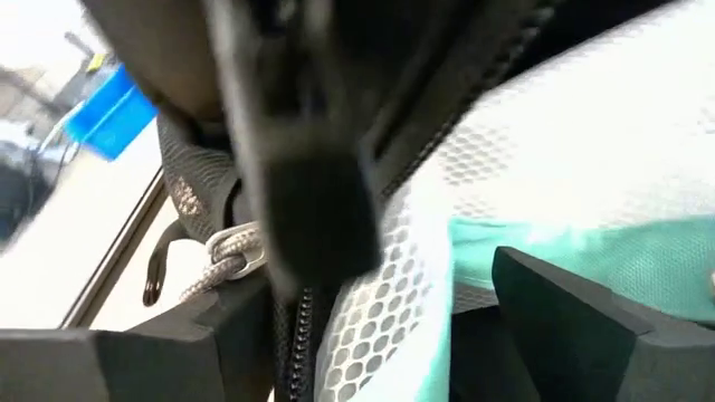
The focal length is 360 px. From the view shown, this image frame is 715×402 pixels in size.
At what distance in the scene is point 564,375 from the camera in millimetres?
76

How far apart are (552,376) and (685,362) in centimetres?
3.3

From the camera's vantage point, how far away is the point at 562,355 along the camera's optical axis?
76 mm

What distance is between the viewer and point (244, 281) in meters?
0.08

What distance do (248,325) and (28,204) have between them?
3415 mm

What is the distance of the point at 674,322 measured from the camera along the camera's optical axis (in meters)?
0.06

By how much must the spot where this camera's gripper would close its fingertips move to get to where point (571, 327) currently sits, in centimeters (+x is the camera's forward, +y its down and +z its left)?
(-3.6, 0.6, -3.3)

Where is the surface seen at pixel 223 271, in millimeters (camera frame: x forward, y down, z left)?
(82, 15, 31)

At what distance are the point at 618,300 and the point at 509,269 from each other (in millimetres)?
28

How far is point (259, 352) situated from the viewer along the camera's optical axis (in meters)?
0.08

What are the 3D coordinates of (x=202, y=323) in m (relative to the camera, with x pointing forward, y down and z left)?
(0.062, 0.020, 0.027)

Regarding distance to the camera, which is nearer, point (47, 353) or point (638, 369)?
point (47, 353)

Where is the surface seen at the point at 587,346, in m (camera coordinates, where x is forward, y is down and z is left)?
(0.069, 0.028, -0.044)

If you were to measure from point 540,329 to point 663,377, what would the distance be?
3.0 centimetres

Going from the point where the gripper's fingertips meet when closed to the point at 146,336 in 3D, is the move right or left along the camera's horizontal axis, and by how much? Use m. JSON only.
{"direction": "left", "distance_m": 0.037}

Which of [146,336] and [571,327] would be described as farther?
[571,327]

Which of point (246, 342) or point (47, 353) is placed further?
point (246, 342)

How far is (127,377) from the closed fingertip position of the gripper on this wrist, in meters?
0.08

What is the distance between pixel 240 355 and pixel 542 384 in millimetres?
69

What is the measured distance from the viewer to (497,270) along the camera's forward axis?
105 mm

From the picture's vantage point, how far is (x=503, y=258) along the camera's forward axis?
101mm

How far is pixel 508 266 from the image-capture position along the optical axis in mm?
97

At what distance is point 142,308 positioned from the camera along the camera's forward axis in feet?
1.20

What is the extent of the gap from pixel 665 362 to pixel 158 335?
0.08m
